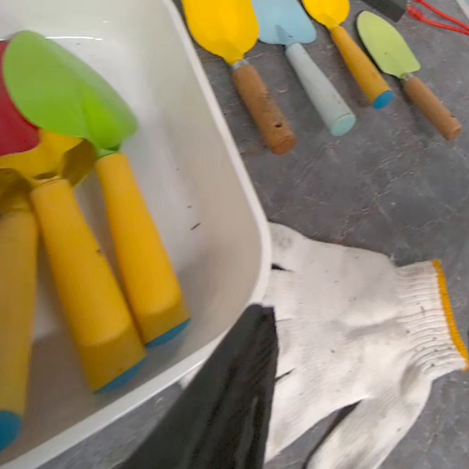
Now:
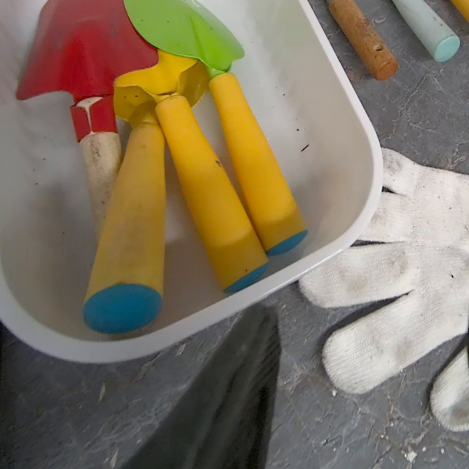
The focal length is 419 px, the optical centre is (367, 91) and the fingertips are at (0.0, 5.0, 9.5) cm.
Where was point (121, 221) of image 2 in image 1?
out of view
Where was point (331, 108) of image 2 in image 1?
[223, 186]
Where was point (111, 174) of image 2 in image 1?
out of view
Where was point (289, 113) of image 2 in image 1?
[181, 189]
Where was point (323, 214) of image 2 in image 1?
[210, 296]
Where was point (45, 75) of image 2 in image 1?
out of view
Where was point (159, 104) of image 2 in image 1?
[35, 189]
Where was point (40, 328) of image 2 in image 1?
out of view
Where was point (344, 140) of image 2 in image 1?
[234, 219]
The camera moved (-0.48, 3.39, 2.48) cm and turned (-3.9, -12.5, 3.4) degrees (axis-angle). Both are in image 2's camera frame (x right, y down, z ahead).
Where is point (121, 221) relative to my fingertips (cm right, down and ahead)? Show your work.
Match in image 1: out of view, so can't triangulate
Depth by eye ≈ 17.4 cm
Right of the camera ≈ -10.2 cm
Down from the camera ≈ 5.1 cm
Offset = (right, down, depth) − fingertips = (-10.2, 5.1, 17.4) − (0.0, 5.0, 9.5) = (-10.2, 0.1, 7.9) cm
Between the fingers? no
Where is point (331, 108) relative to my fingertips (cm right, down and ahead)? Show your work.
Match in image 1: (223, 186)
Lens distortion: small, but non-square pixels can throw off triangulation
Depth by eye ≈ 24.3 cm
Right of the camera = (x − centre x) × depth / focal length = (331 − 367) × 24.3 / 419 = -2.1 cm
Down from the camera = (y − centre y) × depth / focal length = (108 − 91) × 24.3 / 419 = 1.0 cm
Offset = (right, down, depth) − fingertips = (-2.1, 1.0, 24.3) − (0.0, 5.0, 9.5) = (-2.1, -4.0, 14.8) cm
Between the fingers? no
